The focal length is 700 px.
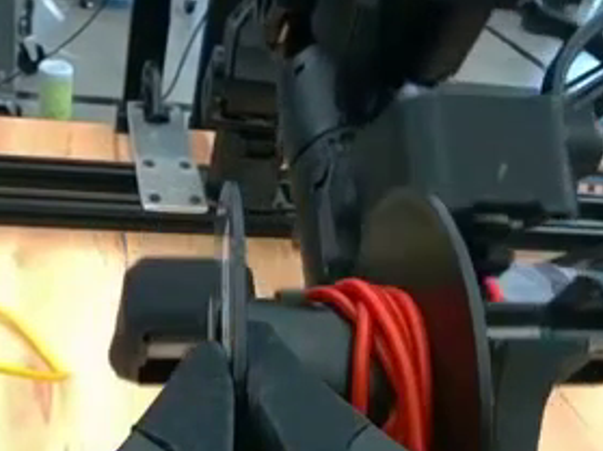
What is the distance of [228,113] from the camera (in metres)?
0.492

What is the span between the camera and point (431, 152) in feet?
0.659

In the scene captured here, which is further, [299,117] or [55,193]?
[55,193]

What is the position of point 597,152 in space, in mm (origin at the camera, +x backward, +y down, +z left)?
(-217, -20, -82)

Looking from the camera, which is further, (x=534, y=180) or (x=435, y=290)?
(x=534, y=180)

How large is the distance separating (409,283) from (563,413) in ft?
1.276

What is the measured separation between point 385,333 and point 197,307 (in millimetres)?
99

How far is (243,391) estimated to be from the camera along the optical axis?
0.085m

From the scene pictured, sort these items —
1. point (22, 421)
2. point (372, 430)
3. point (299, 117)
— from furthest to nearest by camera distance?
point (22, 421), point (299, 117), point (372, 430)

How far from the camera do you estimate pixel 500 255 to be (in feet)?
0.761

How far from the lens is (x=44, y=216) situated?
0.495 meters

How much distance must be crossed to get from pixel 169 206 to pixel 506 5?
331 mm

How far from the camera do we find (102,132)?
0.643 metres

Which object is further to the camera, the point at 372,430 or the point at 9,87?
the point at 9,87

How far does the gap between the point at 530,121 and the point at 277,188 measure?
1.144ft

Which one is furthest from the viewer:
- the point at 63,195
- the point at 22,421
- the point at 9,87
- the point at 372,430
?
the point at 9,87

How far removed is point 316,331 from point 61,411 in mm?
293

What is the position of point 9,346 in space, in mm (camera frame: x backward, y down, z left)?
(-390, 72, 173)

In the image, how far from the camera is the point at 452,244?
11.2 cm

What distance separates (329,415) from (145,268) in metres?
0.140

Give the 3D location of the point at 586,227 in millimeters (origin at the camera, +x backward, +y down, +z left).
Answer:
(-652, 3, -238)

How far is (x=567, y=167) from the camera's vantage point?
207mm

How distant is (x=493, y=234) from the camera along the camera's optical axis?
0.215 m
